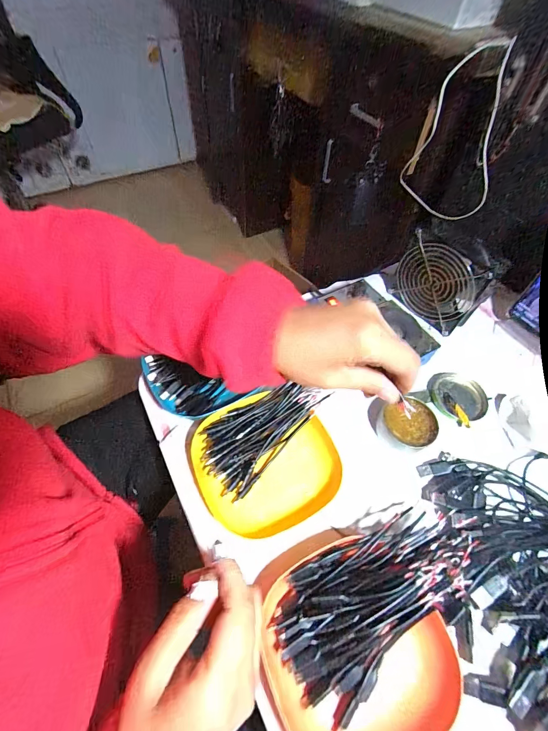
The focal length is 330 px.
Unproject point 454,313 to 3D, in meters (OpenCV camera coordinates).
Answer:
(0.251, -0.072, 0.457)

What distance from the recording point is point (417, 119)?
555mm

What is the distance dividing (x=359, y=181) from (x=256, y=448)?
2.075 ft

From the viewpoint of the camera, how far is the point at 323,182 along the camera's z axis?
0.88 metres

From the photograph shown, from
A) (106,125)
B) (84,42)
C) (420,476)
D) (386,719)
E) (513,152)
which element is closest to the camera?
(386,719)

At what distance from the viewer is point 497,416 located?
1.349 ft

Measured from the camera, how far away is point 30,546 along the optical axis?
20.8 cm

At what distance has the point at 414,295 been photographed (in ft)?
1.59

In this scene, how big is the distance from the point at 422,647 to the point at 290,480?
17.5cm

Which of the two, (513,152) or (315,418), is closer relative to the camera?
(315,418)

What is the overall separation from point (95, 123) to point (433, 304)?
132.1 centimetres

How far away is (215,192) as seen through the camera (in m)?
1.10

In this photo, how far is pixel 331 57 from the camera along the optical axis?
0.65 m

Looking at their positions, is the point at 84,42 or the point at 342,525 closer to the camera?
the point at 342,525

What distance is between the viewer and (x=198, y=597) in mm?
210

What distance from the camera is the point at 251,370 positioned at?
0.796ft

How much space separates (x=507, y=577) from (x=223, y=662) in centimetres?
25.7

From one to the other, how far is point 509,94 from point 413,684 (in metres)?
0.68

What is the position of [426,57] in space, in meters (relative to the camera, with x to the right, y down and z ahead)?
(0.221, -0.449, 0.478)

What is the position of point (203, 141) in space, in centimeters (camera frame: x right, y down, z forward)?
(-20.8, -66.3, 97.3)

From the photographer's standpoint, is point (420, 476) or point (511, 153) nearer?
point (420, 476)

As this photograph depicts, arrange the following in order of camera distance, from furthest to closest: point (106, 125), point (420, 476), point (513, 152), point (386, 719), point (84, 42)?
point (106, 125) → point (84, 42) → point (513, 152) → point (420, 476) → point (386, 719)
